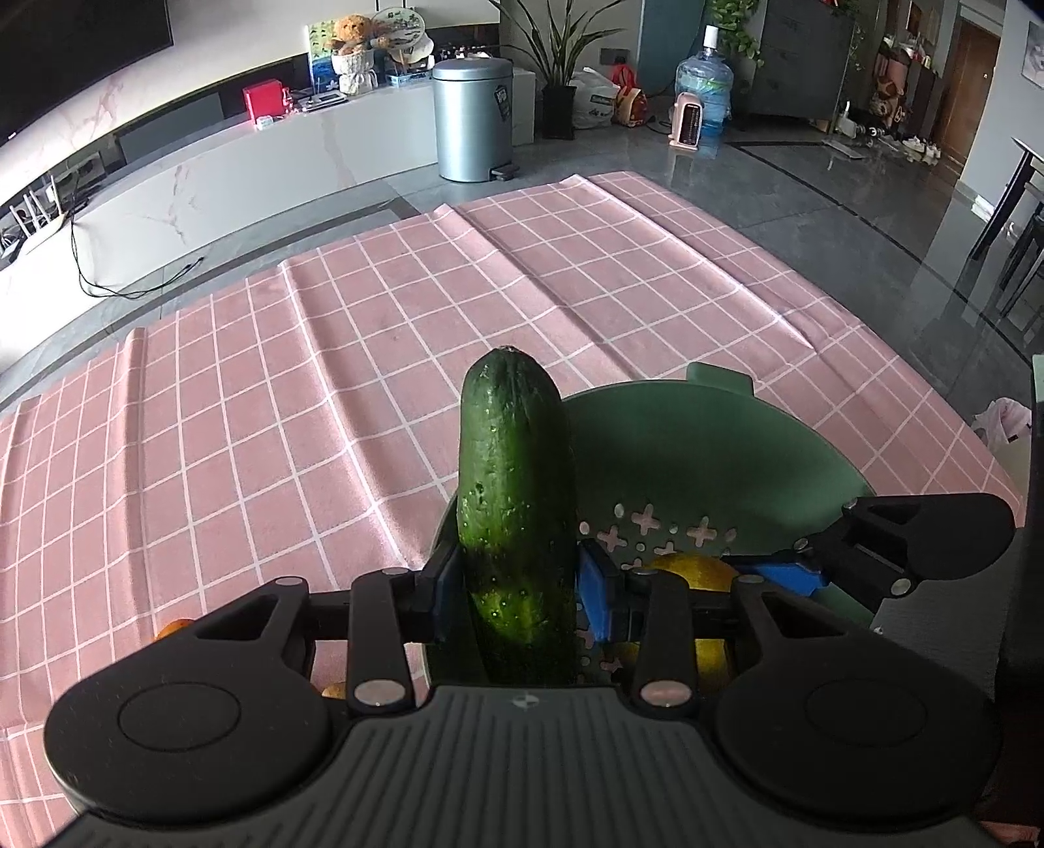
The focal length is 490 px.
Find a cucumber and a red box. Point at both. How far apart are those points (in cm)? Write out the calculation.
Cucumber: pixel (516, 487), depth ≈ 12.3 cm
Red box: pixel (266, 98), depth ≈ 111.6 cm
Offset in the image plane ≈ 136.9 cm
Depth offset = 111.6 - 12.3 = 99.3 cm
Straight-line distance = √(offset in the image plane² + depth offset²) = √(136.9² + 99.3²) = 169.1 cm
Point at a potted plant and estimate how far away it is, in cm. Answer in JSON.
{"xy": [556, 54], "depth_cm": 143.7}
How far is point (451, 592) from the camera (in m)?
0.117
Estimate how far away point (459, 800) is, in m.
0.042
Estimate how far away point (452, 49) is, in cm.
137.1
